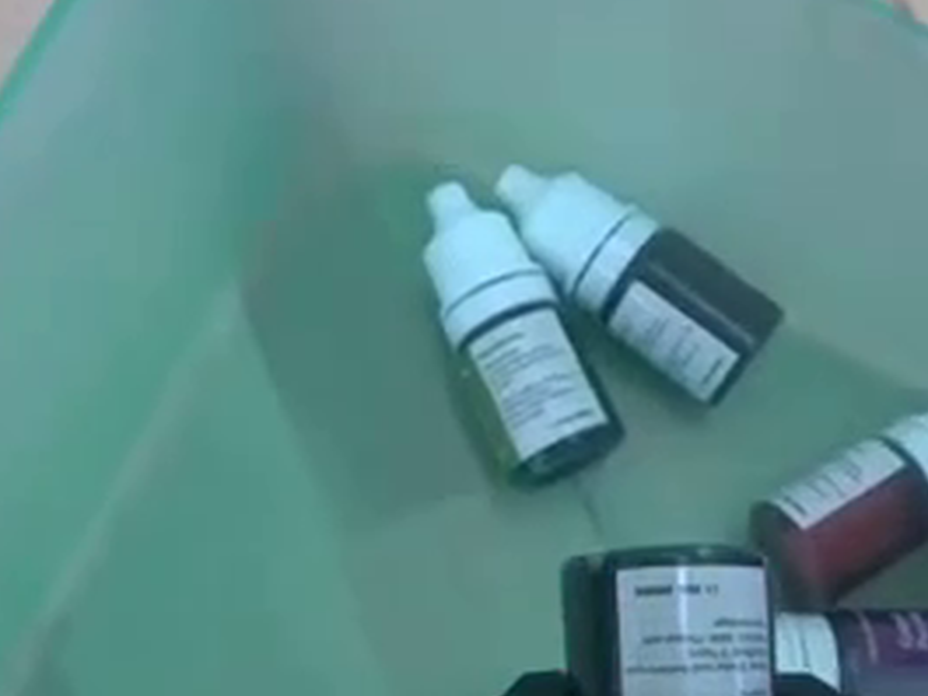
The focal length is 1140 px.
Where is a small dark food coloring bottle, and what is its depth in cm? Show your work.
Location: (639, 274)
Opposite edges: (501, 176), (747, 360)
Apparent span = sqrt((747 - 501)^2 + (360 - 176)^2) = 307 px
Real span ≈ 4.9 cm
Depth = focal length * real span / apparent span = 1140 * 4.9 / 307 = 18.2 cm
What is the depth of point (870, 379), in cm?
18.9
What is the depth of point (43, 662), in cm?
16.7
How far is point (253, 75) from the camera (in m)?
0.153
